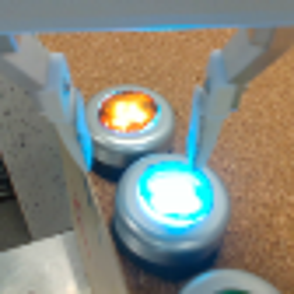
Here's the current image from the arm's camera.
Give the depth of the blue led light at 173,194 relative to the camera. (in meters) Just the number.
0.206
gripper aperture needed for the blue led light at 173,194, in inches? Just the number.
1.6
